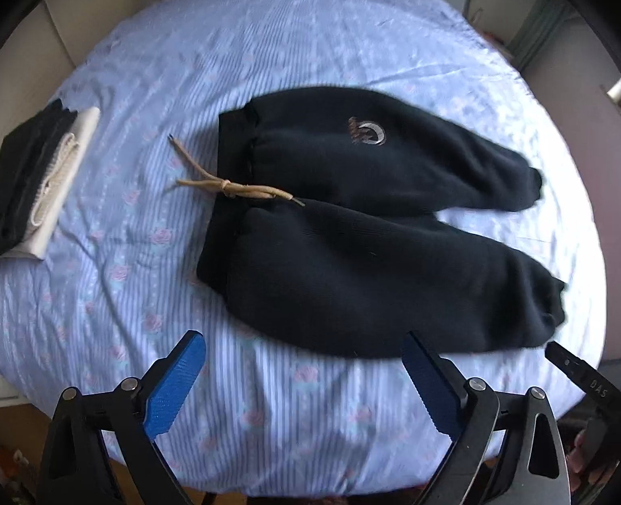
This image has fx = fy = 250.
<question>camera to the blue striped bed sheet seen at (265, 413) distance pls</question>
<answer>0.188 metres</answer>
<question>At what distance from the camera does the small logo appear?</question>
<answer>0.250 metres</answer>
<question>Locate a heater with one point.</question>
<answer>No heater visible</answer>
<question>How far from the camera would you say the point at (108, 268) is?</question>
<answer>0.205 metres</answer>
<question>Would the point at (411, 306) be more than 0.1 metres from the camera in this shot? Write 1 for yes and 0 for no.</question>
<answer>1</answer>
<question>distance the tan drawstring seen at (225, 186) and the point at (247, 86)</question>
<answer>0.181 metres</answer>
